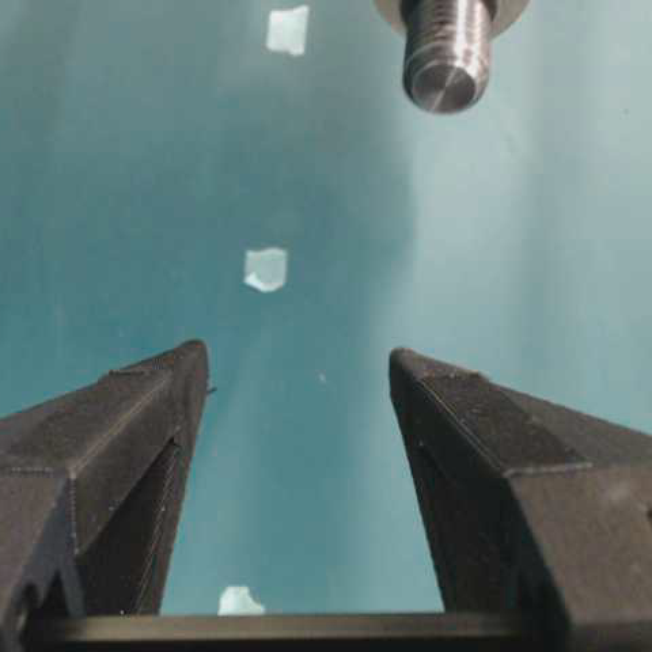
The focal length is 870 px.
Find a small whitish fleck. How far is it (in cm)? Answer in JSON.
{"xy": [288, 23], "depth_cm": 27.6}
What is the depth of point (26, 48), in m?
0.261
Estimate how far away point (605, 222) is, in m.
0.270
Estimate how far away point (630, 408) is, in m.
0.250
